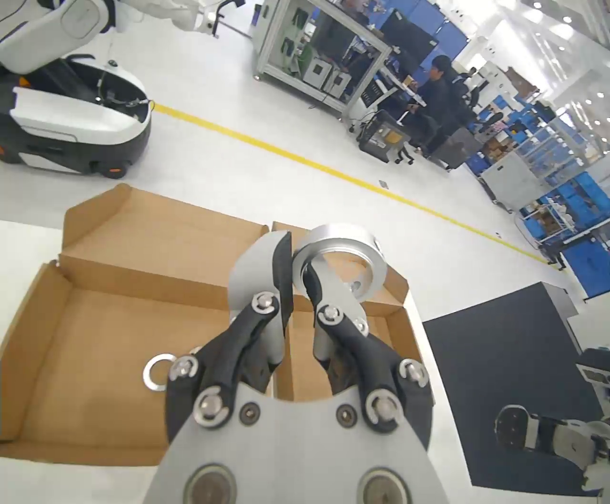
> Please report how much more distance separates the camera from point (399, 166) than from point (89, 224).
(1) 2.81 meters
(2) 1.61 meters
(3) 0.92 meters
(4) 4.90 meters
1
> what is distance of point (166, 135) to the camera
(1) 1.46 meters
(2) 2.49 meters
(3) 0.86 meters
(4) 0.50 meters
1
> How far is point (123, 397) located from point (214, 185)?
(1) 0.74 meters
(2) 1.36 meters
2
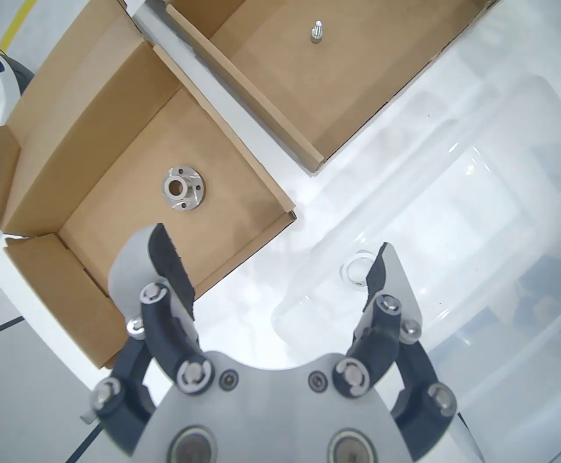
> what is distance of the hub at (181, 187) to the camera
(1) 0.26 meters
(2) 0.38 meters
1
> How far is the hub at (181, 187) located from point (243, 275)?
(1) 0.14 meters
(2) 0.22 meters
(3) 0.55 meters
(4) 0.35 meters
1
